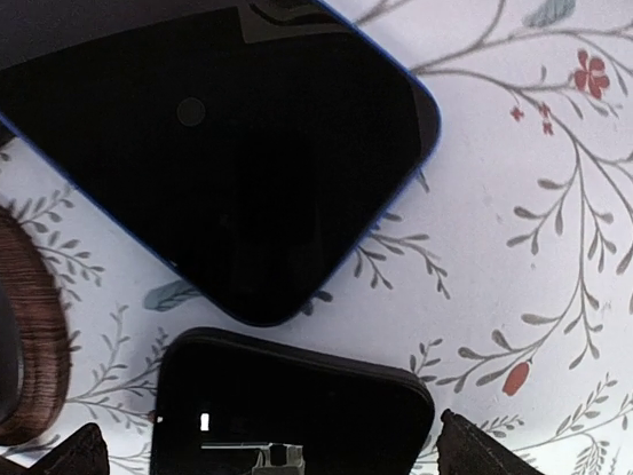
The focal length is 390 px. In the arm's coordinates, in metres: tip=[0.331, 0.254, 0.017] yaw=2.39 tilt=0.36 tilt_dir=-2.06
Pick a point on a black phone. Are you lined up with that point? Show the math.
Black phone: at (275, 433)
Where the gripper would land: (274, 440)
Offset right in the image ~ 0.001 m
Offset up in the image ~ 0.002 m
Image right, in the arm's axes = (cos(yaw), sin(yaw)) = (cos(2.39), sin(2.39)) = (-0.731, 0.683)
Image up, in the arm's axes = (-sin(yaw), cos(yaw)) = (-0.683, -0.731)
Move = offset right * image right + offset up * image up = 0.001 * (-0.731, 0.683) + 0.002 * (-0.683, -0.731) = (-0.002, -0.001) m
Target = tip + move = (0.331, 0.254) + (-0.002, -0.001) = (0.329, 0.253) m
Distance to move = sqrt((-0.002)**2 + (-0.001)**2) = 0.002 m
Lined up (within 0.02 m)? 0.002 < 0.02, so yes
